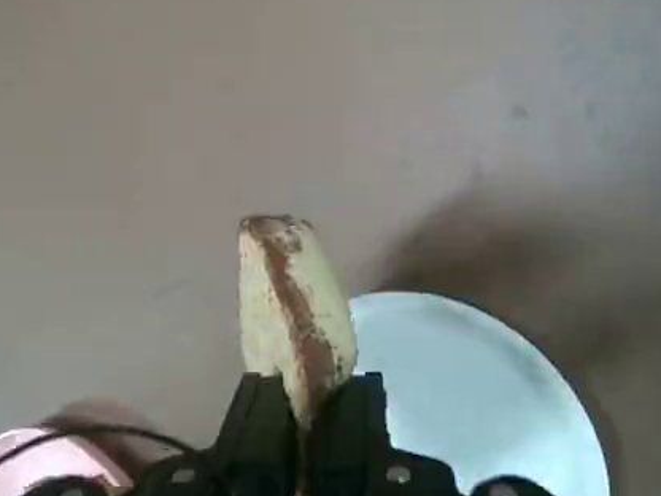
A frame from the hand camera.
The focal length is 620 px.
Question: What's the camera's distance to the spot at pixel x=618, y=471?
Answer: 29.0 centimetres

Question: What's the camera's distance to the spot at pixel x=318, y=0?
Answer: 31.6 centimetres

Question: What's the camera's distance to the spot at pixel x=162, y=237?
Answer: 39.3 centimetres

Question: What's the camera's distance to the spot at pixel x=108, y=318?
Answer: 42.8 centimetres

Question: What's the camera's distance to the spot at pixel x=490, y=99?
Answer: 28.5 centimetres

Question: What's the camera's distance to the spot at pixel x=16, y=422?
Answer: 49.4 centimetres

